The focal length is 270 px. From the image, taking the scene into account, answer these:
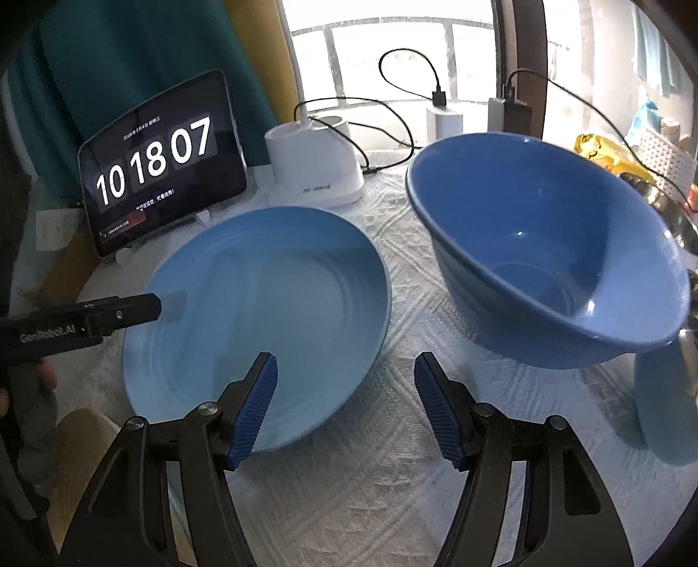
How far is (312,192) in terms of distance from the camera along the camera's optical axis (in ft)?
0.845

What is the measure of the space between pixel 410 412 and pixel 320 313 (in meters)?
0.081

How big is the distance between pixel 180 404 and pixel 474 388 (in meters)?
0.169

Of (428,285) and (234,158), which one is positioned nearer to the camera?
(428,285)

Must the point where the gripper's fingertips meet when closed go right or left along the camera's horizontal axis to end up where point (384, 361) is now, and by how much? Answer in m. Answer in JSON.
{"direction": "right", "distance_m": 0.020}

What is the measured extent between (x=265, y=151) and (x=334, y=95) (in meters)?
1.583

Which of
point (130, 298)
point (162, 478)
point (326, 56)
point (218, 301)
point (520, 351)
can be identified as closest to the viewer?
point (162, 478)

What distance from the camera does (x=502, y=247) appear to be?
17.0 centimetres

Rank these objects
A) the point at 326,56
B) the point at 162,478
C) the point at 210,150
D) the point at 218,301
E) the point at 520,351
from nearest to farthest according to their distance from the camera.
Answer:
the point at 162,478, the point at 520,351, the point at 218,301, the point at 210,150, the point at 326,56

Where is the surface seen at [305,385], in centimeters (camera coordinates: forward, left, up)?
(13.6, 2.1, -5.4)

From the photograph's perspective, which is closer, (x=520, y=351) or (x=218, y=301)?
(x=520, y=351)

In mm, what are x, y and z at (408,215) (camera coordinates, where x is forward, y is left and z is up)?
(225, -56, 60)

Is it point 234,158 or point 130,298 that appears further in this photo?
point 234,158

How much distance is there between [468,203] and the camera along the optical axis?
0.154 m

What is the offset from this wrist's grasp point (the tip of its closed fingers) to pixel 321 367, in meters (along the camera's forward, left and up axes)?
(0.013, 0.014, -0.009)

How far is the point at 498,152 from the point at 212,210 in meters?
0.293

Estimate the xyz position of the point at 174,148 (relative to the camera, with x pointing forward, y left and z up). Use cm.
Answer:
(24.0, 20.1, 16.1)

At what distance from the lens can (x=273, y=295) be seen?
0.184 m

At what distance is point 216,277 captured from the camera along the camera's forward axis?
0.657ft

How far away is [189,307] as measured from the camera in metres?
0.183

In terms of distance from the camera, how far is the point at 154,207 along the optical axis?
0.836 ft

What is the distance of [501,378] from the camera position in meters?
0.123

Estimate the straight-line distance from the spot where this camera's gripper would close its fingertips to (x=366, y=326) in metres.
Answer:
0.023

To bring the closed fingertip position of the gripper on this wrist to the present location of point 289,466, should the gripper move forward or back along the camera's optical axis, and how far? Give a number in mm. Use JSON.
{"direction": "back", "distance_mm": 19}

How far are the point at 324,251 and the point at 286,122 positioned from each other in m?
0.208

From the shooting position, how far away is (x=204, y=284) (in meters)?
0.197

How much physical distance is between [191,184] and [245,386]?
26.9cm
